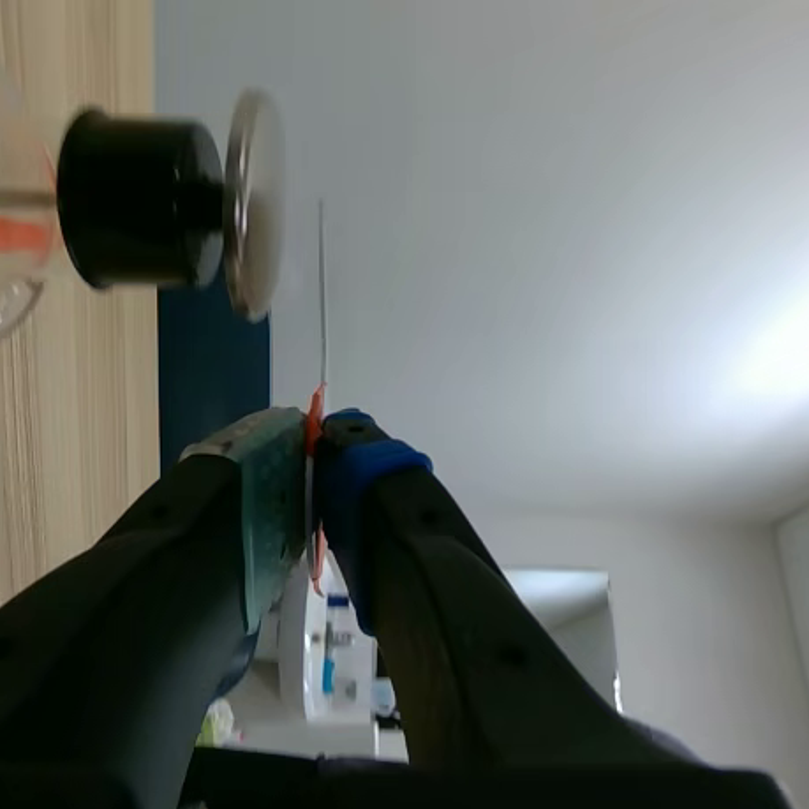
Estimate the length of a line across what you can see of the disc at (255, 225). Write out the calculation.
Real span ≈ 4.7 cm
Edge pixels: (255, 89), (255, 319)
Span in the image = 319 - 89 = 230 px
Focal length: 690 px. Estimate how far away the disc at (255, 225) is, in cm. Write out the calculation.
Distance from the camera = focal length × real span / span in the image = 690 × 4.7 / 230 = 14.1 cm
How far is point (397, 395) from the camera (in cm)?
193.8
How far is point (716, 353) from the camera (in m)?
1.705
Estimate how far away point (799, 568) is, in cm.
256.3
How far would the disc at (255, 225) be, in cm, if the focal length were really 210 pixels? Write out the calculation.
Distance from the camera = focal length × real span / span in the image = 210 × 4.7 / 230 = 4.3 cm
